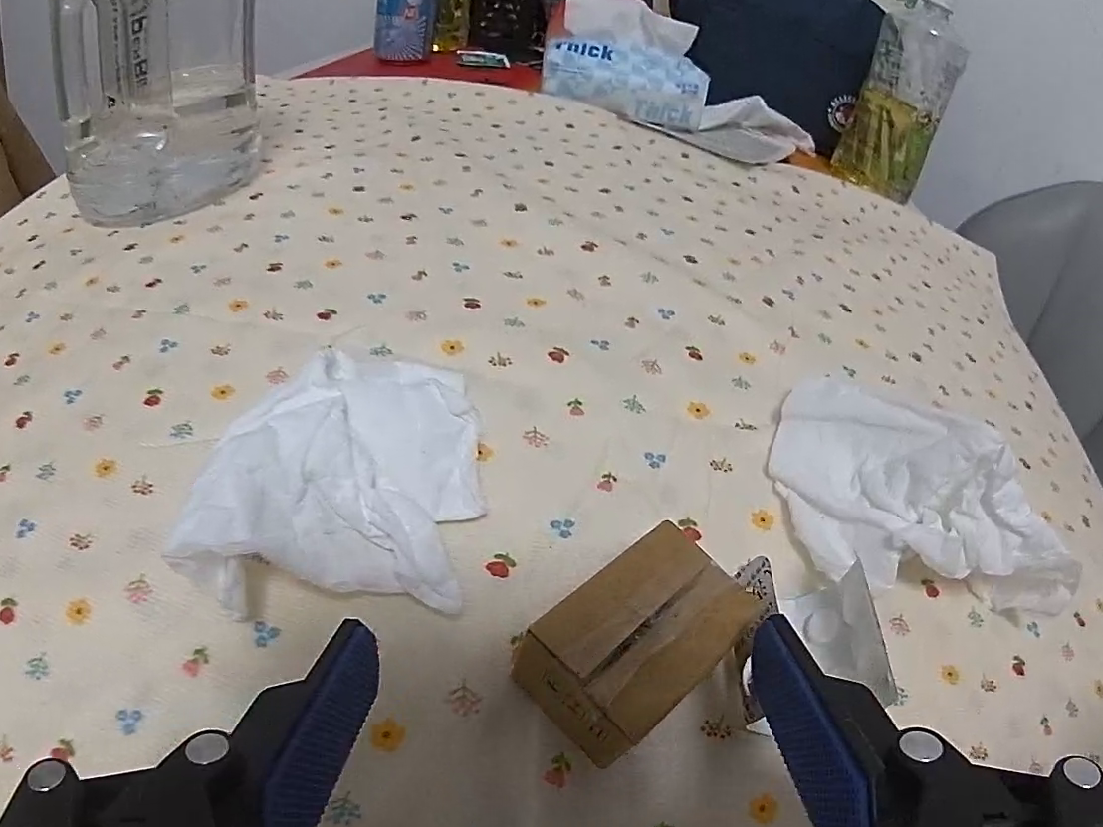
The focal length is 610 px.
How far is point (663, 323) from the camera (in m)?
0.245
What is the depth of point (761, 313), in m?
0.267
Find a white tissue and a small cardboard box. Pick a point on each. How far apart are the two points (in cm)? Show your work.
White tissue: at (337, 474), depth ≈ 14.4 cm
Small cardboard box: at (647, 627), depth ≈ 12.1 cm
Offset in the image plane ≈ 7.9 cm
Depth offset = 14.4 - 12.1 = 2.3 cm
Straight-line distance = √(offset in the image plane² + depth offset²) = √(7.9² + 2.3²) = 8.2 cm
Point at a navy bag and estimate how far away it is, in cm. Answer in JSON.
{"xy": [785, 38], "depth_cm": 46.1}
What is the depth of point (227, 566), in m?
0.126
